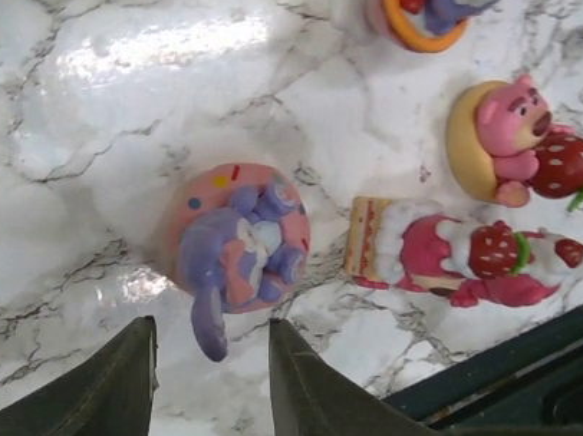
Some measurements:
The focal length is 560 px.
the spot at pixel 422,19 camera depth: 22.5cm.
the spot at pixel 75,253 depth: 21.0cm.
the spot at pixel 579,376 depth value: 37.2cm.
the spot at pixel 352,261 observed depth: 26.8cm.
